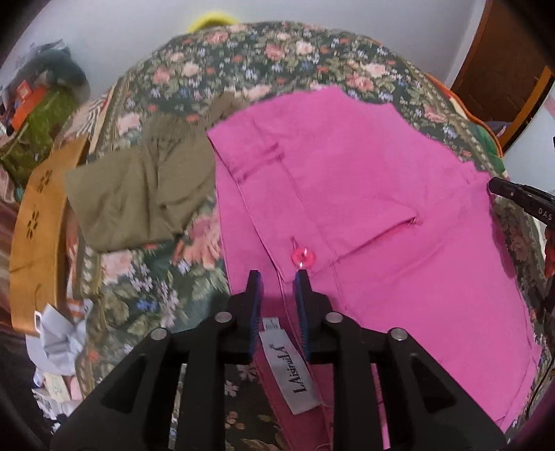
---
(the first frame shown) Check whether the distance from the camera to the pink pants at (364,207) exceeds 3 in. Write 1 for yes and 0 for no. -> 1
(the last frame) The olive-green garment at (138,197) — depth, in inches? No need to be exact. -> Depth: 10 in.
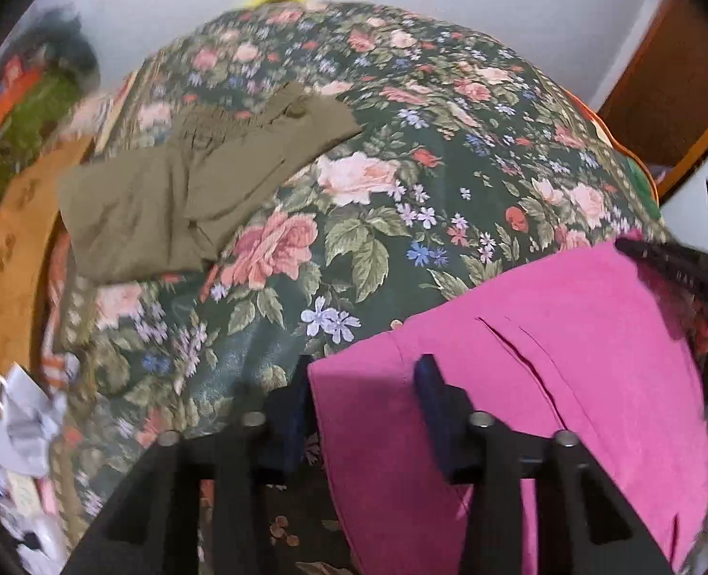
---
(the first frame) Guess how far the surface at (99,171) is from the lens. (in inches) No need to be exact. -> About 9 in from the camera.
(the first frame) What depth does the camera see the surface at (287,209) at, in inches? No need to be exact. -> Depth: 6 in.
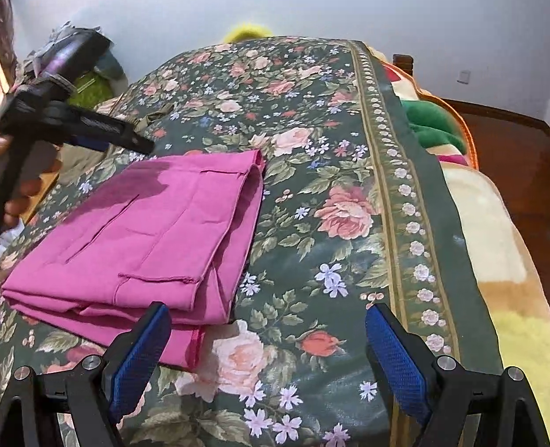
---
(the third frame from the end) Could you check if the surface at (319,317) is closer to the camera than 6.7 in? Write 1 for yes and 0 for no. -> 1
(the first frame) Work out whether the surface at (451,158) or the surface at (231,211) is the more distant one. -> The surface at (451,158), it's more distant.
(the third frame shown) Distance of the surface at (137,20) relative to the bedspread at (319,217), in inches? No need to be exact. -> That's roughly 69 in.
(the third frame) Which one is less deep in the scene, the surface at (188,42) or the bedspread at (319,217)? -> The bedspread at (319,217), I think.
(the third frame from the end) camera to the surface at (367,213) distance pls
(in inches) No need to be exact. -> Depth: 7 in.
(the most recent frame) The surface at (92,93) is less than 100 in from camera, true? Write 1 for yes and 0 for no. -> 1
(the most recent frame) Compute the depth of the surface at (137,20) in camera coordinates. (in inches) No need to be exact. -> The depth is 45 in.
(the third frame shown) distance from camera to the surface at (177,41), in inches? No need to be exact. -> Roughly 50 in.
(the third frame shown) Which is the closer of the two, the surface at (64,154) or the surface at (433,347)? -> The surface at (433,347) is nearer the lens.
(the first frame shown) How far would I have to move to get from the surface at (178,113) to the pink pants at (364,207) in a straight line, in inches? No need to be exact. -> It's about 14 in.
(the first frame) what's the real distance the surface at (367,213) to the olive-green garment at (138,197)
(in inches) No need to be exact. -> Just about 11 in.
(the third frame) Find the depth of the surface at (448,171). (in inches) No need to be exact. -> Depth: 8 in.
